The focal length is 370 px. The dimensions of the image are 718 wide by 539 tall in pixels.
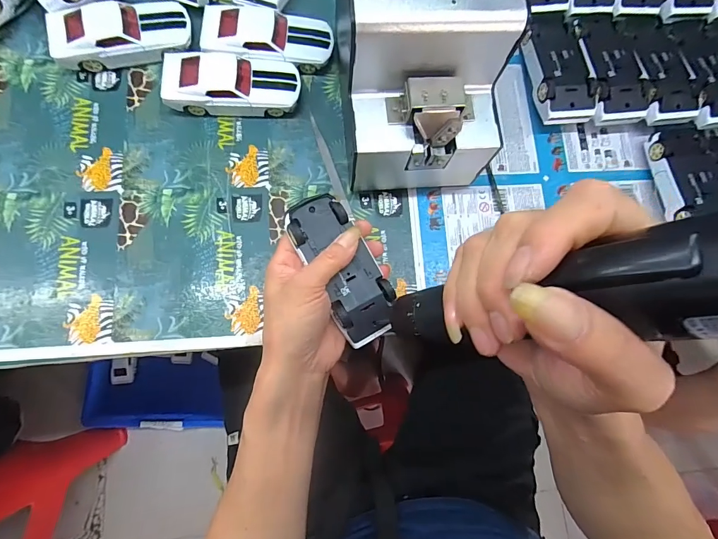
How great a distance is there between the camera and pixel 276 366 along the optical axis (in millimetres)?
272

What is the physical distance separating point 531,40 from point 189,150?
1.227 ft

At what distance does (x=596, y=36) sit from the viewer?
395 millimetres

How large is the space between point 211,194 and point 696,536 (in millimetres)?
482

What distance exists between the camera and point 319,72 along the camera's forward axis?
0.397 meters

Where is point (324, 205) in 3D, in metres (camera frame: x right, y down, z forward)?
(-0.029, -0.055, 0.315)

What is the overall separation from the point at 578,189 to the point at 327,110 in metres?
0.308

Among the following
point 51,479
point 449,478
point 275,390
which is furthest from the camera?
point 51,479

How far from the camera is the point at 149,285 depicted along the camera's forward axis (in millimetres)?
342

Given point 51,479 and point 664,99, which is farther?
point 51,479

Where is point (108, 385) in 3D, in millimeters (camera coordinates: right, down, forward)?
(-652, 301, 963)

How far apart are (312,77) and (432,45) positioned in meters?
0.160

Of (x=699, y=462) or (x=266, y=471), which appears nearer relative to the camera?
(x=266, y=471)

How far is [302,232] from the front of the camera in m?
0.305

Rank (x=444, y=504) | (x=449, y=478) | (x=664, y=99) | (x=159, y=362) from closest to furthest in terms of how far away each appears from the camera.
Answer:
(x=664, y=99), (x=444, y=504), (x=449, y=478), (x=159, y=362)

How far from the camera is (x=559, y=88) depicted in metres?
0.369

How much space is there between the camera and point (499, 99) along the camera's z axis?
0.404 meters

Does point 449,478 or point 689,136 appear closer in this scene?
point 689,136

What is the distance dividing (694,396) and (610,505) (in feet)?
2.085

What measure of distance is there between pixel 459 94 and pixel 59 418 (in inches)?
43.95

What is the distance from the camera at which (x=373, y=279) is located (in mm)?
304

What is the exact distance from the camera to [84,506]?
939 mm

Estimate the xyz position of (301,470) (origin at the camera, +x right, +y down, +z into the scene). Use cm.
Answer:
(-4.7, 16.3, 29.8)
